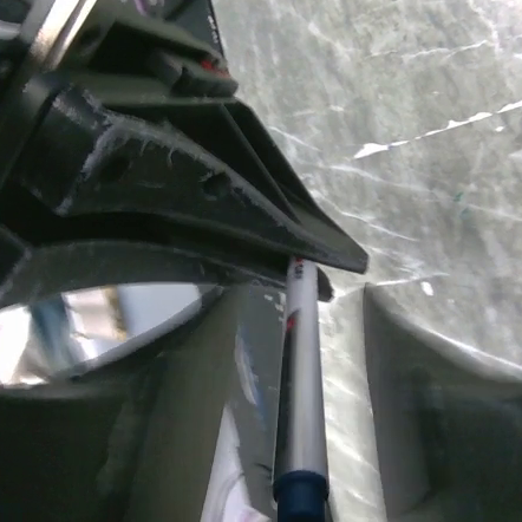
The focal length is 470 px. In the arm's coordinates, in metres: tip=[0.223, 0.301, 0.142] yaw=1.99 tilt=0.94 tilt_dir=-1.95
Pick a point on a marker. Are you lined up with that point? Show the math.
Marker: pixel (299, 474)
Spot straight below the gripper: (306, 290)
Offset right in the picture: about 0.049 m
Offset up in the picture: about -0.009 m
Picture right, in the arm's axes = (cos(yaw), sin(yaw)) = (cos(1.99), sin(1.99)) = (-0.407, 0.913)
Picture up, in the arm's axes = (-sin(yaw), cos(yaw)) = (-0.913, -0.407)
Move = offset right * picture right + offset up * picture up = 0.049 * (-0.407, 0.913) + (-0.009) * (-0.913, -0.407) = (-0.012, 0.048) m
Goal = tip + move = (0.223, 0.301) + (-0.012, 0.048) = (0.211, 0.349) m
Length of the move = sqrt((-0.012)^2 + 0.048^2) = 0.049 m
Lined up (within 0.02 m)? 0.049 >= 0.02, so no
